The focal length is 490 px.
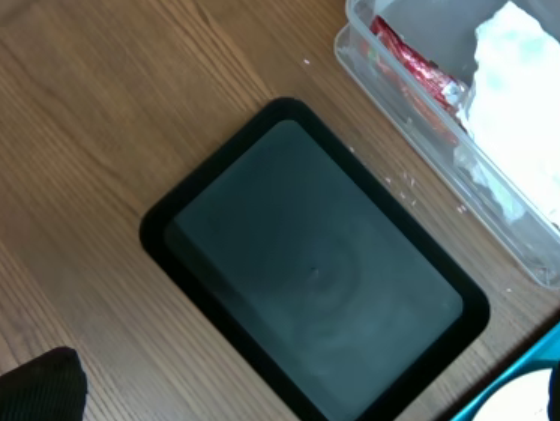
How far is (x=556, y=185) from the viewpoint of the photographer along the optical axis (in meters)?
0.429

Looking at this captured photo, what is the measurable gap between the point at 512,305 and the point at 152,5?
0.450 meters

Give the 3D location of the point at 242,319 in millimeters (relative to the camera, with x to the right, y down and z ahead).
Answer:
(-33, 99, 450)

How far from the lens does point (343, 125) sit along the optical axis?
46.4 centimetres

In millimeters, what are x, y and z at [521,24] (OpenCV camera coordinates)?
(232, -178, 445)

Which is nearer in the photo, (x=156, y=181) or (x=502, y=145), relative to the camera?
(x=502, y=145)

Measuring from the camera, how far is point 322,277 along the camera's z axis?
44.9 centimetres

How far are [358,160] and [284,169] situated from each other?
0.070 meters

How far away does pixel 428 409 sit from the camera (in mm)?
433

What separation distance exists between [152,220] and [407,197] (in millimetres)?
239

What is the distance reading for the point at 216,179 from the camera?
1.520ft

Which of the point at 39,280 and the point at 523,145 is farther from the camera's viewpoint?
the point at 39,280

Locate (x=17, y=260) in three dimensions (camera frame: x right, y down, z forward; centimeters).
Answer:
(-23.9, 4.6, 46.5)

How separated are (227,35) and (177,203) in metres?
0.170

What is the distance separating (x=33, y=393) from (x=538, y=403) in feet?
1.517

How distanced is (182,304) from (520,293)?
31.4 cm

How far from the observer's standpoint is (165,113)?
18.61 inches

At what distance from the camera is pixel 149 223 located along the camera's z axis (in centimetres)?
46.2

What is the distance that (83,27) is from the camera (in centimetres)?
48.5

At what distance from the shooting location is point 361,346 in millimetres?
441

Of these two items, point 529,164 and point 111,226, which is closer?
point 529,164
